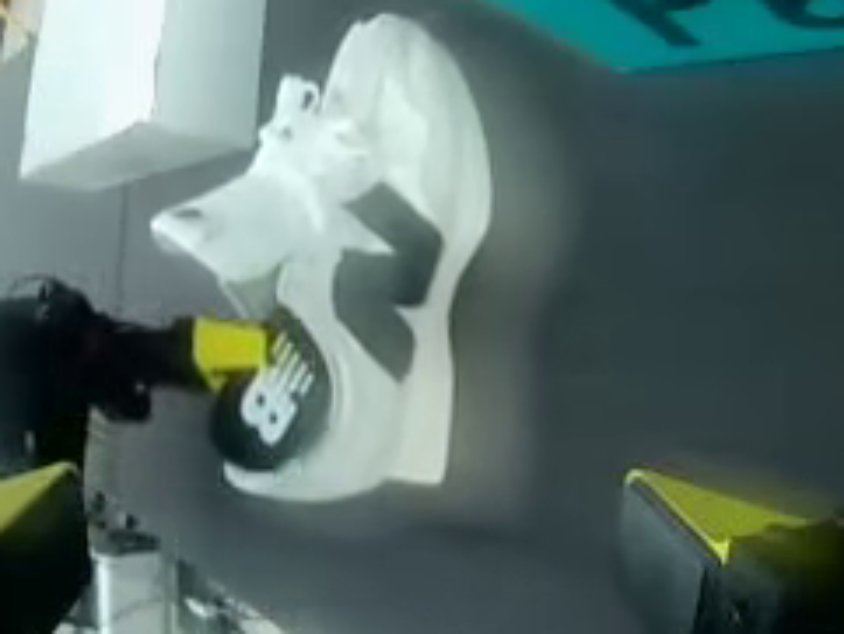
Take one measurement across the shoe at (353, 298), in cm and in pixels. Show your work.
Actual span ≈ 23.4 cm
Edges: (293, 89), (404, 476)
Span in pixels = √((404 - 293)² + (476 - 89)²) = 403 px
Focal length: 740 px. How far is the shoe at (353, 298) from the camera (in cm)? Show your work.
Depth = focal length × actual span / span in pixels = 740 × 23.4 / 403 = 43.0 cm
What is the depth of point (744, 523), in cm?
7.9
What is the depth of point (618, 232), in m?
0.354
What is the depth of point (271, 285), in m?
0.376
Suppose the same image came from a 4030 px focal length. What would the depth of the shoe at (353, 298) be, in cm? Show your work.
Depth = focal length × actual span / span in pixels = 4030 × 23.4 / 403 = 234.0 cm
